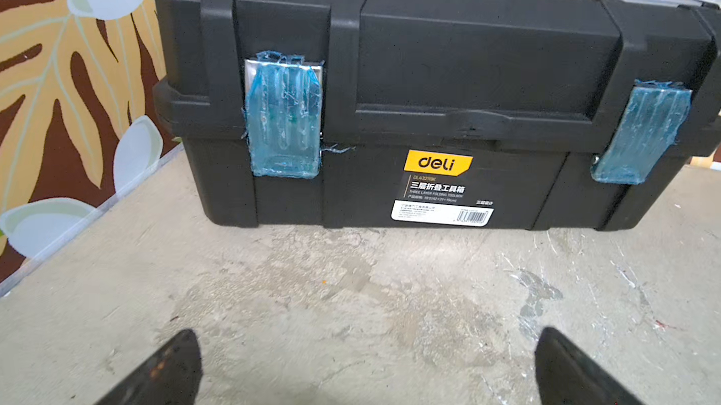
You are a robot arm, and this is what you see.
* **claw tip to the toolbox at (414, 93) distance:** 0.156 m.
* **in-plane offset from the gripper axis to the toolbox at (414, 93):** Right by 0.028 m, up by 0.022 m.
